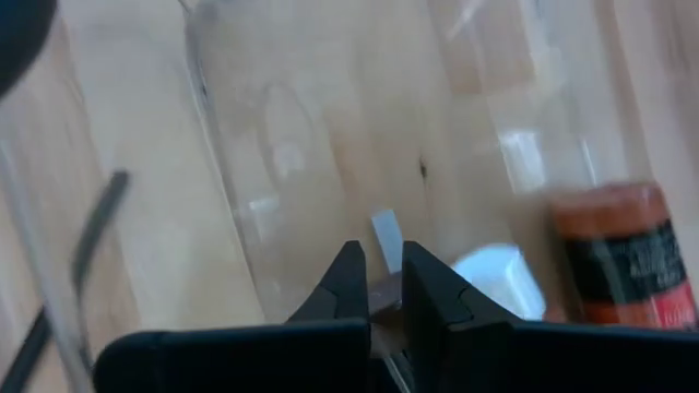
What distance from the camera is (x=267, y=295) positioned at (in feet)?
0.45

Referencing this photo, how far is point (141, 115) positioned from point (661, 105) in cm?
21.2

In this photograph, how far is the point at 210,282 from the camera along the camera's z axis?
134mm

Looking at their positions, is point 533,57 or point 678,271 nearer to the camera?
point 678,271

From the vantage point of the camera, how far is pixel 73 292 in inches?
5.10

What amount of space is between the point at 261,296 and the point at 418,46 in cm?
11.6

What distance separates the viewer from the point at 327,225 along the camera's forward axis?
13.8 centimetres

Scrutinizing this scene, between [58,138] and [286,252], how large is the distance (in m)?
0.09

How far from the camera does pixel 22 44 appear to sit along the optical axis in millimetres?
128

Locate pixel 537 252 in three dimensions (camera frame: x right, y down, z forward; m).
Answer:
(0.077, 0.022, 0.145)

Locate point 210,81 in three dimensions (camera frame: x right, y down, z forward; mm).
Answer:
(-54, -45, 133)

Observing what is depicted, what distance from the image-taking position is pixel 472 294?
0.07 m

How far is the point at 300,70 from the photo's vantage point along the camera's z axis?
0.447 feet

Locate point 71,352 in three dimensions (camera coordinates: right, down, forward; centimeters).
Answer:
(-10.4, 5.7, 13.0)

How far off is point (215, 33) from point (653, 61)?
0.18m

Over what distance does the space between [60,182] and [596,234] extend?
188 millimetres

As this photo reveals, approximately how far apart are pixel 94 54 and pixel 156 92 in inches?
1.03

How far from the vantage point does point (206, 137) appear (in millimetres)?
133

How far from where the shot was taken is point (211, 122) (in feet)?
0.44
